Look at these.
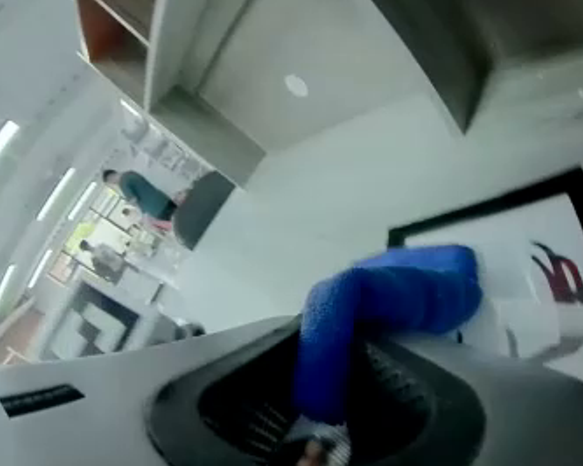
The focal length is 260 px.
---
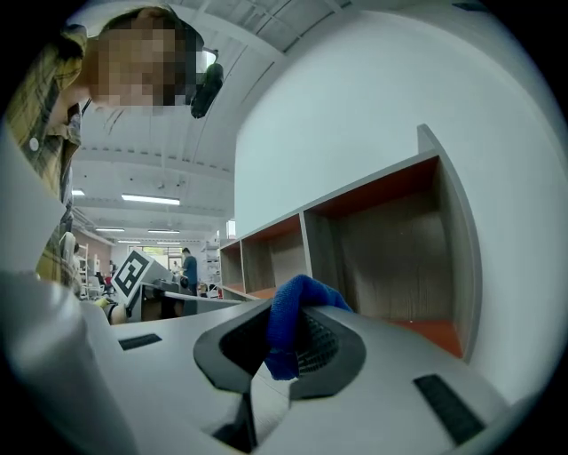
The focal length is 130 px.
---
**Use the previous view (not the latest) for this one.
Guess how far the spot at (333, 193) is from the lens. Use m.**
~0.358 m

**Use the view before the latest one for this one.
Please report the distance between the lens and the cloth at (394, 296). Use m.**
~0.100 m

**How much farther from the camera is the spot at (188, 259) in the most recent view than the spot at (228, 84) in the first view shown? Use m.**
2.468 m

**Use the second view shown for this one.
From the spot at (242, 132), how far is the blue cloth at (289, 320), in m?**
~1.398 m

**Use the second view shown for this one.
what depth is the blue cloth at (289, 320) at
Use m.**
~0.082 m

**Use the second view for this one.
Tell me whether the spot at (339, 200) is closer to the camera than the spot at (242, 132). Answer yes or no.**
Yes

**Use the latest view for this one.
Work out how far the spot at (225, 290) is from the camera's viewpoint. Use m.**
~0.673 m

